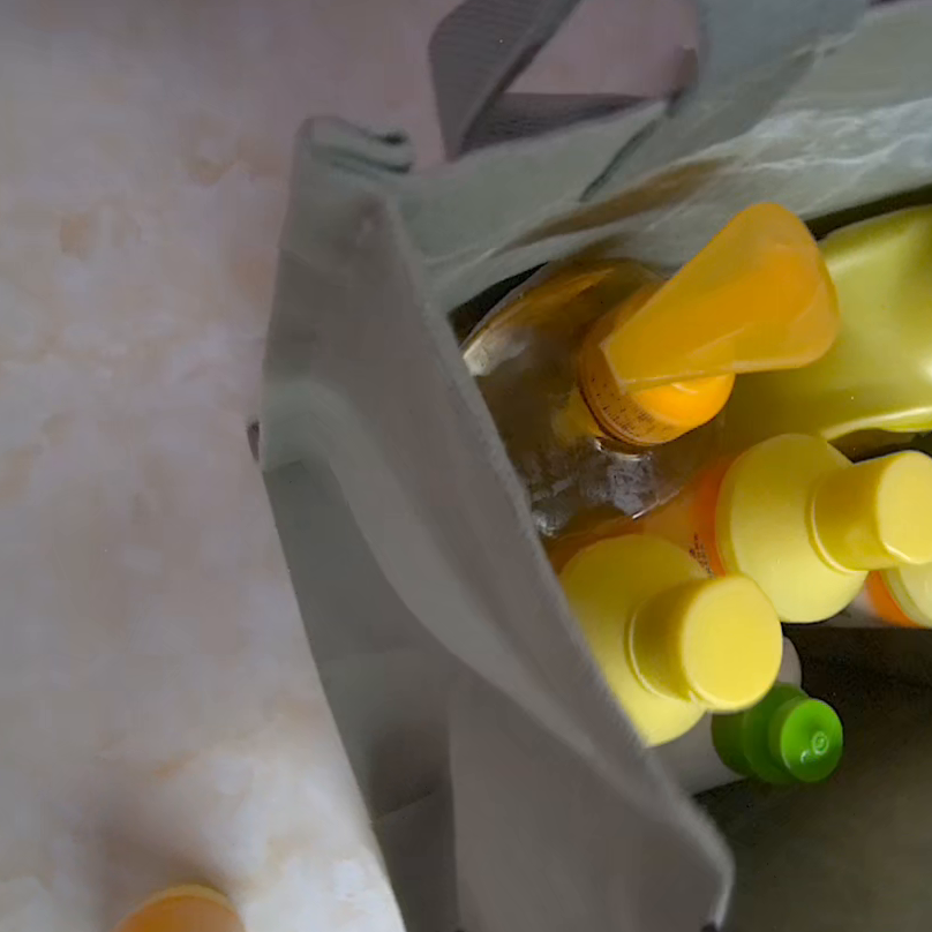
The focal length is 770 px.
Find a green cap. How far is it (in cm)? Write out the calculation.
Position in the image: (780, 741)
Endpoints: (730, 767), (835, 712)
Span in pixels = √((835 − 730)² + (767 − 712)²) = 119 px
Real span ≈ 3.6 cm
Distance = focal length × real span / span in pixels = 770 × 3.6 / 119 = 23.3 cm
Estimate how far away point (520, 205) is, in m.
0.110
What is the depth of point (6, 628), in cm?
31.5
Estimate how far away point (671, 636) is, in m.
0.175
